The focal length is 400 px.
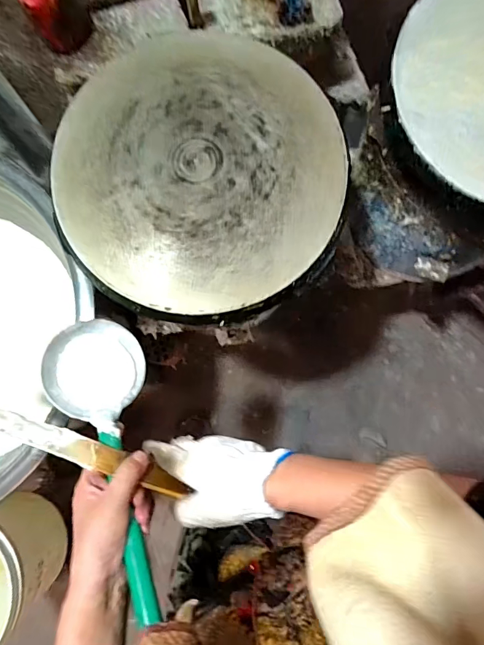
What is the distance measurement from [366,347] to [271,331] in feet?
1.07

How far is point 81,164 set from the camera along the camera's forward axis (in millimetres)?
516

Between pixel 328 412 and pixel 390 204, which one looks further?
pixel 328 412

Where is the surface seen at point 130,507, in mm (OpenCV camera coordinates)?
(-109, 180, 394)

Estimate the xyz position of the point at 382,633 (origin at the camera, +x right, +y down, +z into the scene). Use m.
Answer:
(0.062, 0.136, 0.177)

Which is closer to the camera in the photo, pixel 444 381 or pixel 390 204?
pixel 390 204

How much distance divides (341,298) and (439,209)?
0.71m

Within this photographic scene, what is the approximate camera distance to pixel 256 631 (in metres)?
0.25

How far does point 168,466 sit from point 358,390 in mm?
1040

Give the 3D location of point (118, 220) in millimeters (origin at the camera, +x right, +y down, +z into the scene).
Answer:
(-158, -131, 518)

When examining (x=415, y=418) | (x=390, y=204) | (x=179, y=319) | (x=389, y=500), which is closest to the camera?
(x=389, y=500)

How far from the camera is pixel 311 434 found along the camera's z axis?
51.12 inches

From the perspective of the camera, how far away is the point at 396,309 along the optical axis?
1.34m

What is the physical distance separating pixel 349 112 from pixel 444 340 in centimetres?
80.1

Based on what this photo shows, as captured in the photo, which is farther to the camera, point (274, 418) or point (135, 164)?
point (274, 418)

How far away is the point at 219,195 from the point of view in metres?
0.52

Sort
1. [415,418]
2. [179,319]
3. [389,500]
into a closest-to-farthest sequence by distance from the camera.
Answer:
[389,500]
[179,319]
[415,418]

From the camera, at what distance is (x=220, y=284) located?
51.0 cm

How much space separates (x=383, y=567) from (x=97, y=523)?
0.26 meters

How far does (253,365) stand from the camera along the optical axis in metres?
1.31

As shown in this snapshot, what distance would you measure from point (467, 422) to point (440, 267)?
85.3 centimetres

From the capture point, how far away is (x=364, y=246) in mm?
892

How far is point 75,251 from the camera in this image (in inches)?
20.37
